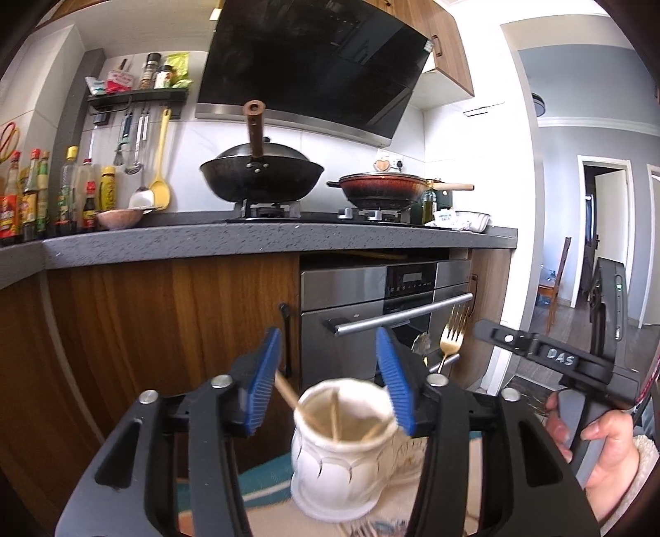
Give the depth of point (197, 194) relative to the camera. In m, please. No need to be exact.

0.81

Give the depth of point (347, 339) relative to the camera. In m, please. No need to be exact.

0.53

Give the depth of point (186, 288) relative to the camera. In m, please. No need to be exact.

0.35

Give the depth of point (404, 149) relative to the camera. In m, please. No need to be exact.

1.25

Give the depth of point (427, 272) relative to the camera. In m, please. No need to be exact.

0.63

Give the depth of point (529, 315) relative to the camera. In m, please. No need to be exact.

1.00

